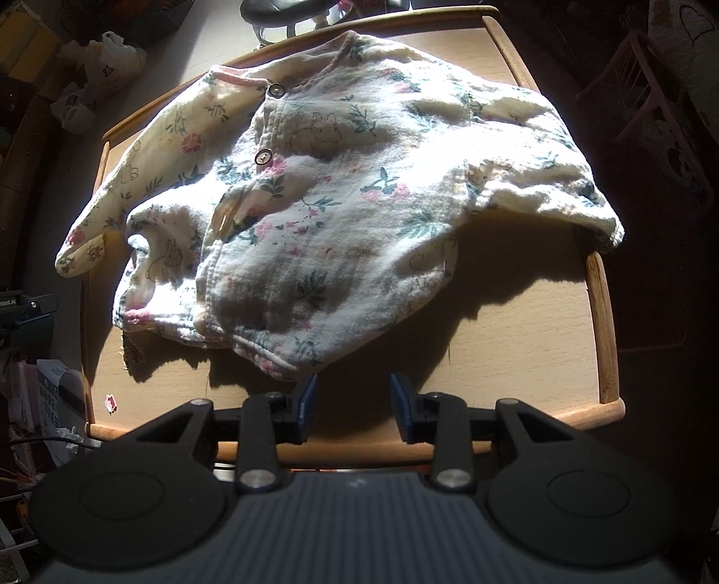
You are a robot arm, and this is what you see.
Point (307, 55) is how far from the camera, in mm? Approximately 250 millimeters.
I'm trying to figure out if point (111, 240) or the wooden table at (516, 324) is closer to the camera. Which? The wooden table at (516, 324).
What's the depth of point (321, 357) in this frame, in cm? Approximately 19.0 centimeters.
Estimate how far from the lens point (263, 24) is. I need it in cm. Approximately 63.7 centimeters.
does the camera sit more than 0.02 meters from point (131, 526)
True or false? True.
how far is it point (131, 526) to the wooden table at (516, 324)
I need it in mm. Approximately 216 millimeters.
